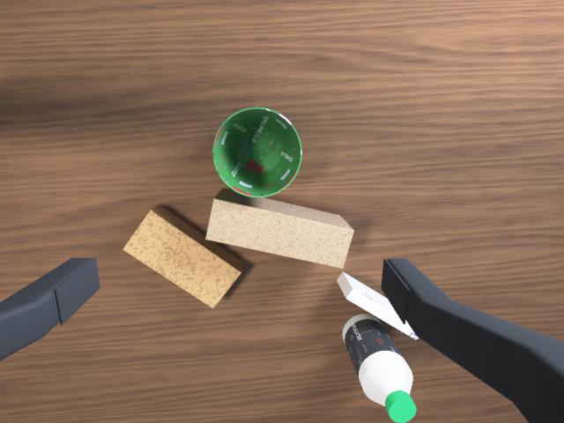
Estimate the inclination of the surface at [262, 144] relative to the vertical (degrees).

90

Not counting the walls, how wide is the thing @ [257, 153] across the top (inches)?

4

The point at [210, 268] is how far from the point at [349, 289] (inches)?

7

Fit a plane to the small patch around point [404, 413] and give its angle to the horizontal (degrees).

0

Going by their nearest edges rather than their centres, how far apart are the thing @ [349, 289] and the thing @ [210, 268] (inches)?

5

